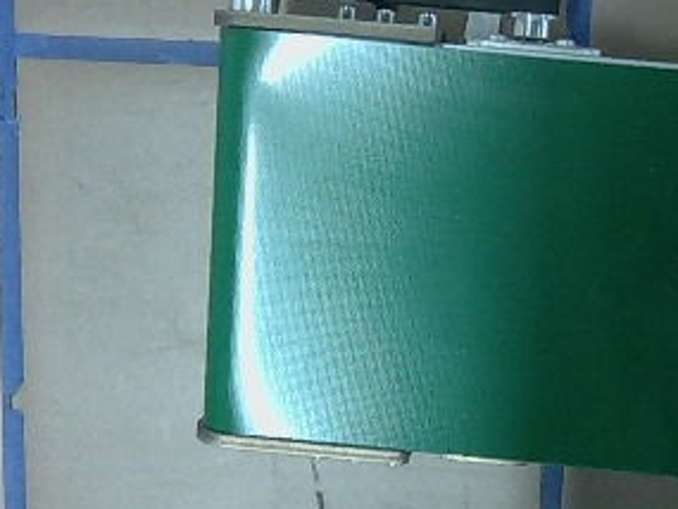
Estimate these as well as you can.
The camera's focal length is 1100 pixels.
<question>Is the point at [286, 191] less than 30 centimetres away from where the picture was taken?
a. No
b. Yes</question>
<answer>a</answer>
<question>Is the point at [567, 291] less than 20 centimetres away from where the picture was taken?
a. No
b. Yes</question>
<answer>a</answer>
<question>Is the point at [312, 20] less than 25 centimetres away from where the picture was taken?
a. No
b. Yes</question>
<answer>a</answer>
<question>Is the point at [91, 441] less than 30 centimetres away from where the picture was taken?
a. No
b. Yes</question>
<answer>a</answer>
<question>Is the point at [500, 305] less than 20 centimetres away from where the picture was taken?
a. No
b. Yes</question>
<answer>a</answer>
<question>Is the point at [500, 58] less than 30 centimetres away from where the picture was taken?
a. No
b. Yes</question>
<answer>a</answer>
